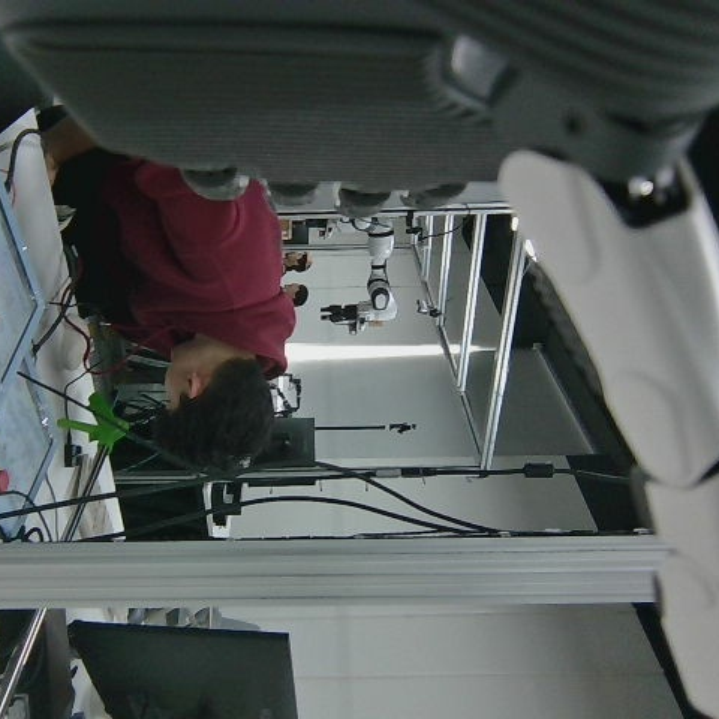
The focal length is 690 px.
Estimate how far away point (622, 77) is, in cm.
7.4
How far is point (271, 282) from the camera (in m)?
1.124
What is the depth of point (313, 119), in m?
0.091
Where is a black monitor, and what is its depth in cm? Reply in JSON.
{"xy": [171, 673], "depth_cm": 106.1}
